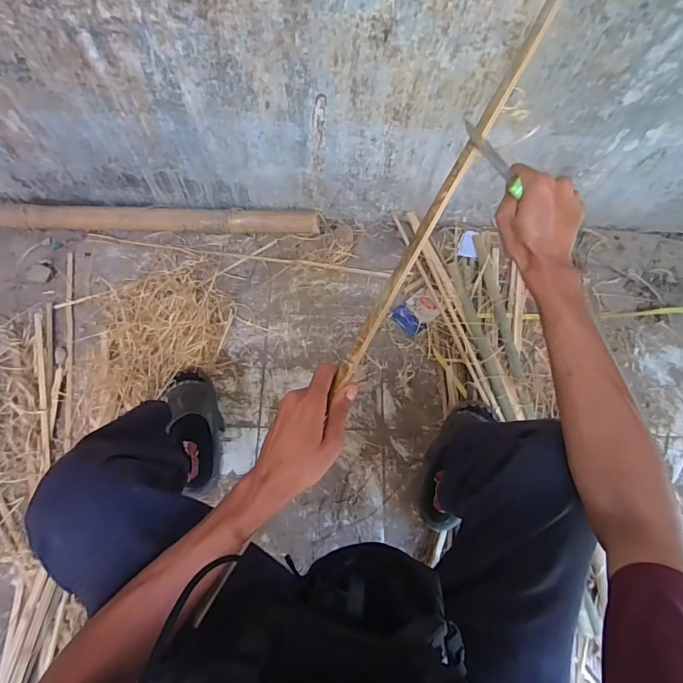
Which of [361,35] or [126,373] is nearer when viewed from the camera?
[361,35]

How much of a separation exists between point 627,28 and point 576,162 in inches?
12.58

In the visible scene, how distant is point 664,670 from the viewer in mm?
263

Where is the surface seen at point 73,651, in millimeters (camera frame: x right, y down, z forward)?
(-255, 295, 395)

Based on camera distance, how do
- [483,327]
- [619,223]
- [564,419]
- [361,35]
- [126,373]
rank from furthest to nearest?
1. [619,223]
2. [483,327]
3. [126,373]
4. [361,35]
5. [564,419]

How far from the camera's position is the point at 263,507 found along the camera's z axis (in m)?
0.409

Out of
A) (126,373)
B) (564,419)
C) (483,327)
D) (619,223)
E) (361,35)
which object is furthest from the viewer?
(619,223)

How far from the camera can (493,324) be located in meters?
1.115

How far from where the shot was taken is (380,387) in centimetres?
107.2

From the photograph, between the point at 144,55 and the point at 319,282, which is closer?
the point at 144,55

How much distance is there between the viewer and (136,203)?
1.202 meters

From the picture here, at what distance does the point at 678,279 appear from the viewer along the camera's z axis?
1.207 meters

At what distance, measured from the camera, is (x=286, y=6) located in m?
0.701

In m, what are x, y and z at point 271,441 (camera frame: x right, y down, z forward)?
(-0.071, 0.103, 0.426)

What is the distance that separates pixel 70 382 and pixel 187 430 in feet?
1.169

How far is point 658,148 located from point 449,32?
607 mm

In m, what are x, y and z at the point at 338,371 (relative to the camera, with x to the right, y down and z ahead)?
(-0.004, 0.033, 0.454)

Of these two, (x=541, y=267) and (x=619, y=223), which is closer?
(x=541, y=267)

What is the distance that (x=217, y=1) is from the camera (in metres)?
0.700

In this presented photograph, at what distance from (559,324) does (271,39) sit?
0.712 metres

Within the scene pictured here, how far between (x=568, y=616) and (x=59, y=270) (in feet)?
4.388

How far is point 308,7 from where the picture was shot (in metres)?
0.701

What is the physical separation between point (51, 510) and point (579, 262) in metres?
1.330
